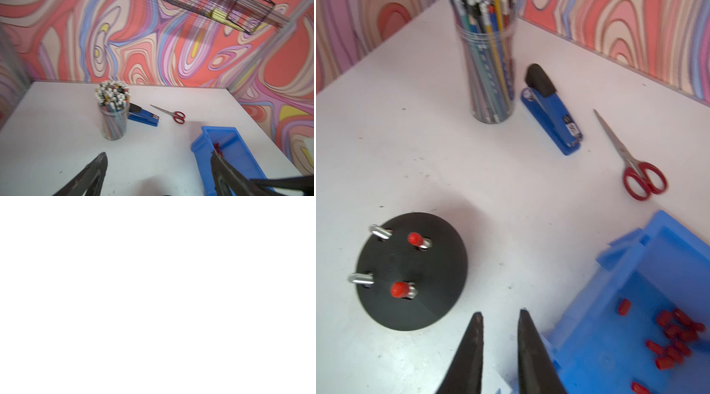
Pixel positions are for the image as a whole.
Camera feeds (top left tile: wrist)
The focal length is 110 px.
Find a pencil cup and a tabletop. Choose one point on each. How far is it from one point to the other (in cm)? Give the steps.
Pencil cup: pixel (113, 122), depth ≈ 31.5 cm
Tabletop: pixel (51, 118), depth ≈ 37.3 cm
Difference across the image ≈ 23.6 cm
Depth difference = 37.3 − 31.5 = 5.8 cm
Distance = √(difference across the image² + depth difference²) = √(23.6² + 5.8²) = 24.3 cm
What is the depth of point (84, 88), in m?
0.497
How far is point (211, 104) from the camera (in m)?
0.670
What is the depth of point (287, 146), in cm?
59.8
